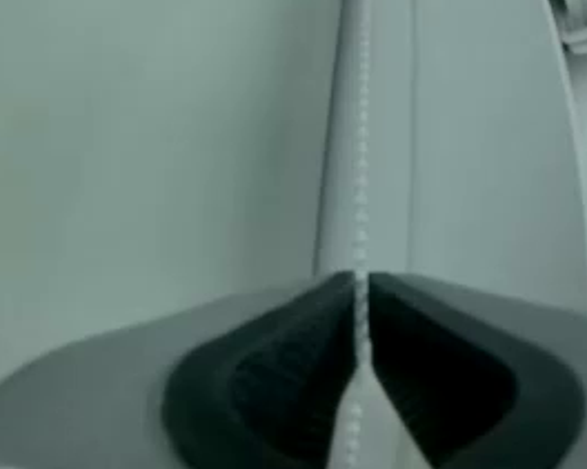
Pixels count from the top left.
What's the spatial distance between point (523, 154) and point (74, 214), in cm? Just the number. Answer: 26
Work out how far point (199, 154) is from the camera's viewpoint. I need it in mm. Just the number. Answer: 194
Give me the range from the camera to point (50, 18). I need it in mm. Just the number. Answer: 126
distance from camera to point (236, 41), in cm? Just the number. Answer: 20
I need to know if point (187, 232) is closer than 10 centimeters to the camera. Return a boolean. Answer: False
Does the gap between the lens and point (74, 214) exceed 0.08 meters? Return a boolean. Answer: True
